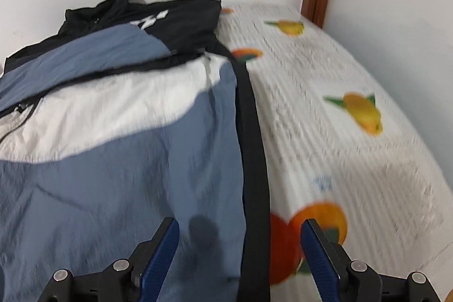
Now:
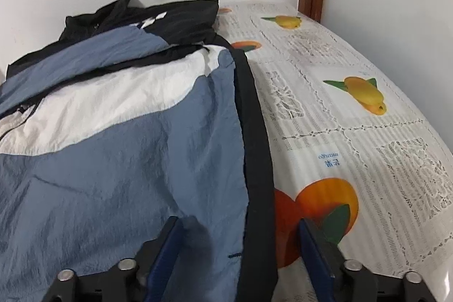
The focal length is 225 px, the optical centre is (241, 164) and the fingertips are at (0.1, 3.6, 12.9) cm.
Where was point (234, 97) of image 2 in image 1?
[235, 118]
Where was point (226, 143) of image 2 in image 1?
[226, 167]
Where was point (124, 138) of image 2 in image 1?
[126, 154]
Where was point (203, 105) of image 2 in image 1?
[204, 123]
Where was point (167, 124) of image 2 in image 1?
[168, 141]
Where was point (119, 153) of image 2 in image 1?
[121, 170]
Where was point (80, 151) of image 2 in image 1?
[82, 164]
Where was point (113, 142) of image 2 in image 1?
[115, 158]
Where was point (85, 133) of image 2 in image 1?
[86, 143]
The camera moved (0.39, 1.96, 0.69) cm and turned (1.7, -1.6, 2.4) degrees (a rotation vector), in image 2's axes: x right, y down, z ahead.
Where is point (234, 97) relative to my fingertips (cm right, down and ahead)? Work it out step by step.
Match in image 1: (235, 118)
Lens distortion: small
With the camera's turn undone = (235, 118) rotated by (-1.7, 1.6, -2.4) degrees = (240, 125)
Shift in y = 125 - 97 = 28 px
Pixels from centre = 125 - 164 = -39 px
Depth = (focal length * move down - pixels from centre * move ahead) / shift = (225 * 1.96 - (-39) * 0.69) / 28 = (441 - (-26.91)) / 28 = 467.91 / 28 = 16.7 cm
Right of the camera = (x - centre x) * depth / focal length = (234 - 241) * 16.7 / 225 = -0.5 cm
Down from the camera = (y - centre y) * depth / focal length = (97 - 164) * 16.7 / 225 = -5.0 cm
Offset = (right, down, depth) - fingertips = (-0.5, -5.0, 16.7) - (0.1, 3.6, 12.9) = (-0.6, -8.6, 3.8) cm
Would closing now pinch that exact spot? no
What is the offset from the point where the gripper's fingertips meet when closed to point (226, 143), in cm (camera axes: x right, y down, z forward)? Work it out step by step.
Match in image 1: (226, 167)
Lens distortion: small
With the camera's turn undone = (226, 167) rotated by (-1.7, 1.6, -2.4) degrees = (233, 174)
Shift in y = 174 - 143 = 31 px
Pixels from centre = 174 - 164 = 10 px
Depth = (focal length * move down - pixels from centre * move ahead) / shift = (225 * 1.96 - 10 * 0.69) / 31 = (441 - 6.9) / 31 = 434.1 / 31 = 14.0 cm
Right of the camera = (x - centre x) * depth / focal length = (226 - 241) * 14.0 / 225 = -0.9 cm
Down from the camera = (y - centre y) * depth / focal length = (143 - 164) * 14.0 / 225 = -1.3 cm
Offset = (right, down, depth) - fingertips = (-0.9, -1.3, 14.0) - (0.1, 3.6, 12.9) = (-1.0, -4.9, 1.1) cm
Would closing now pinch that exact spot? no
